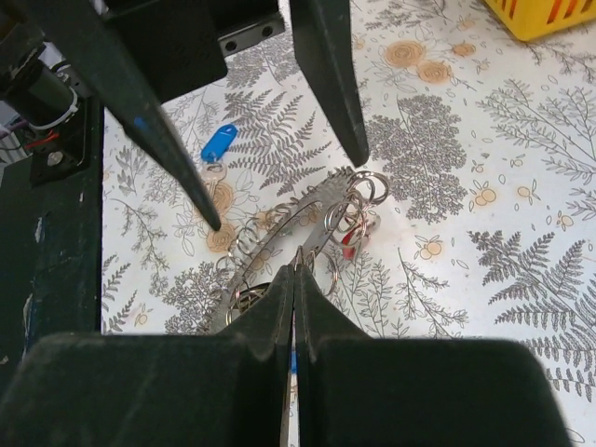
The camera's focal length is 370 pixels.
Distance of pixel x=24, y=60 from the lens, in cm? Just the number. 37.1
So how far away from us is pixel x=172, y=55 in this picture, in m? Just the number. 0.163
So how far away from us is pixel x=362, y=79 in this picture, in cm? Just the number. 35.9
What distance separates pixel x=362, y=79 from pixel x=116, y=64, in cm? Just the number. 28.2
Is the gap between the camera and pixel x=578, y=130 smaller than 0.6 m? yep
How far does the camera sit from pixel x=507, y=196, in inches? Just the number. 10.6
